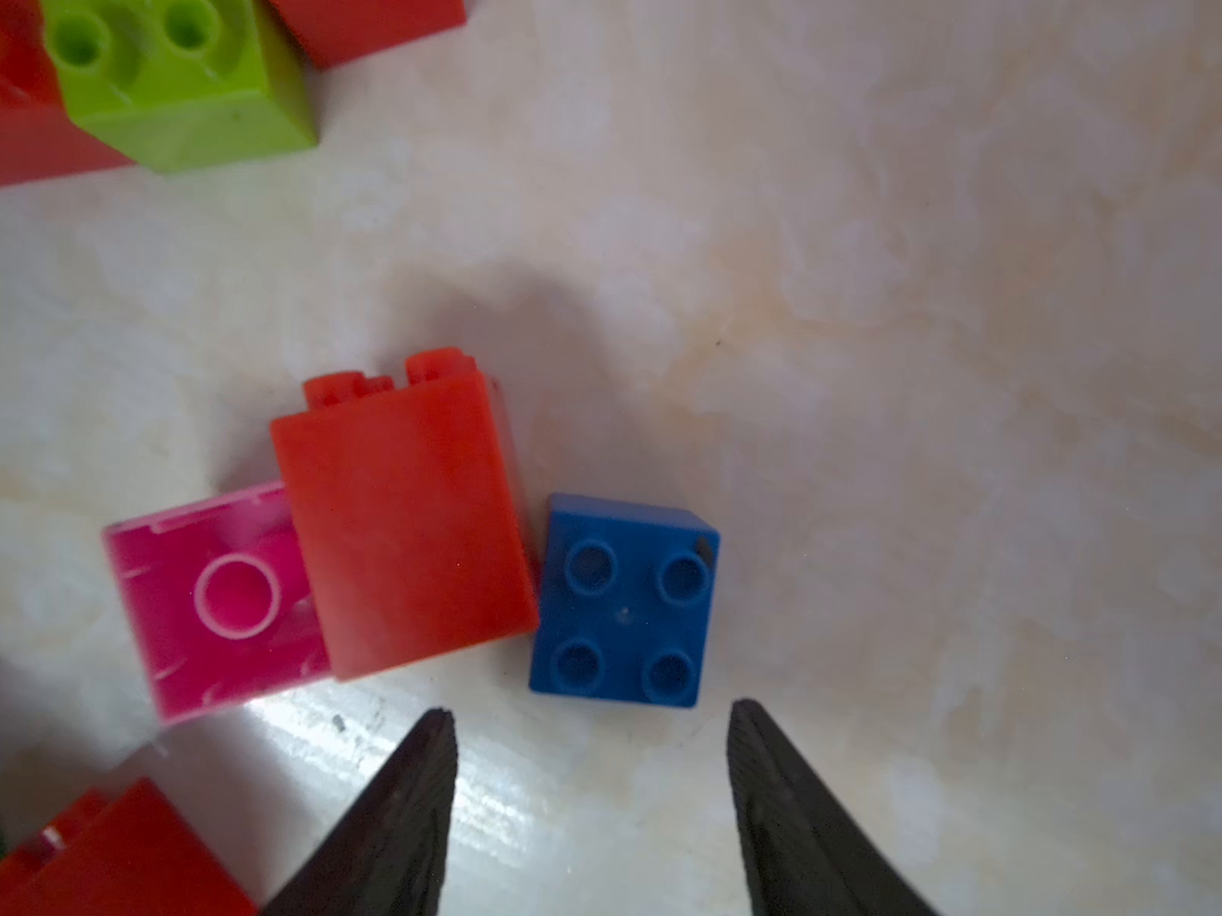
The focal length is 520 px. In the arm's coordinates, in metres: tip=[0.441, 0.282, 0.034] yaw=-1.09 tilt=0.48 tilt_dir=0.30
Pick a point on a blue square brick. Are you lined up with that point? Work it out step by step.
Blue square brick: at (622, 601)
Spot straight below the gripper: (586, 685)
Offset right in the picture ≈ 0.005 m
Offset up in the picture ≈ 0.023 m
Picture right, in the arm's axes = (cos(yaw), sin(yaw)) = (cos(-1.09), sin(-1.09)) = (0.462, -0.887)
Picture up, in the arm's axes = (-sin(yaw), cos(yaw)) = (0.887, 0.462)
Move = offset right * picture right + offset up * picture up = 0.005 * (0.462, -0.887) + 0.023 * (0.887, 0.462) = (0.023, 0.006) m
New position = tip + move = (0.441, 0.282) + (0.023, 0.006) = (0.464, 0.288) m
Length of the move = sqrt(0.023^2 + 0.006^2) = 0.024 m
Lined up (within 0.02 m)? 0.024 >= 0.02, so no
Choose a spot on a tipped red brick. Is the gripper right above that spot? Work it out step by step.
Tipped red brick: at (403, 526)
Spot straight below the gripper: (586, 685)
Offset right in the picture ≈ -0.031 m
Offset up in the picture ≈ 0.038 m
Picture right, in the arm's axes = (cos(yaw), sin(yaw)) = (cos(-1.09), sin(-1.09)) = (0.462, -0.887)
Picture up, in the arm's axes = (-sin(yaw), cos(yaw)) = (0.887, 0.462)
Move = offset right * picture right + offset up * picture up = -0.031 * (0.462, -0.887) + 0.038 * (0.887, 0.462) = (0.019, 0.045) m
New position = tip + move = (0.441, 0.282) + (0.019, 0.045) = (0.460, 0.327) m
Length of the move = sqrt(0.019^2 + 0.045^2) = 0.049 m
Lined up (within 0.02 m)? 0.049 >= 0.02, so no
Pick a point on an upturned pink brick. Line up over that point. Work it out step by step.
Upturned pink brick: at (225, 601)
Spot straight below the gripper: (586, 685)
Offset right in the picture ≈ -0.064 m
Offset up in the picture ≈ 0.024 m
Picture right, in the arm's axes = (cos(yaw), sin(yaw)) = (cos(-1.09), sin(-1.09)) = (0.462, -0.887)
Picture up, in the arm's axes = (-sin(yaw), cos(yaw)) = (0.887, 0.462)
Move = offset right * picture right + offset up * picture up = -0.064 * (0.462, -0.887) + 0.024 * (0.887, 0.462) = (-0.008, 0.068) m
New position = tip + move = (0.441, 0.282) + (-0.008, 0.068) = (0.433, 0.350) m
Length of the move = sqrt((-0.008)^2 + 0.068^2) = 0.068 m
Already lined up (within 0.02 m)? 0.068 >= 0.02, so no
